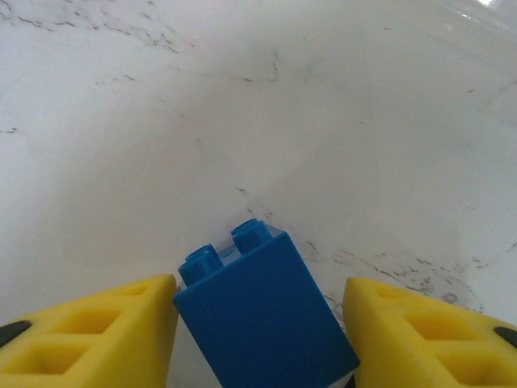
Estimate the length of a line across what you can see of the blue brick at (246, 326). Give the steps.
Real size ≈ 3.2 cm
Endpoints: (202, 353), (317, 286)
Size in pixels = √((317 − 202)² + (353 − 286)²) = 133 px
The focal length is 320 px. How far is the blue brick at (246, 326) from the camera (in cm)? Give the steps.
Distance from the camera = focal length × real size / size in pixels = 320 × 3.2 / 133 = 7.7 cm
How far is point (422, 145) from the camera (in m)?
0.115
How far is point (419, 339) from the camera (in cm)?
6.0
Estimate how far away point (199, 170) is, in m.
0.106
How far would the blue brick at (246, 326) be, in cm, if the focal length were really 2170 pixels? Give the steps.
Distance from the camera = focal length × real size / size in pixels = 2170 × 3.2 / 133 = 52.2 cm
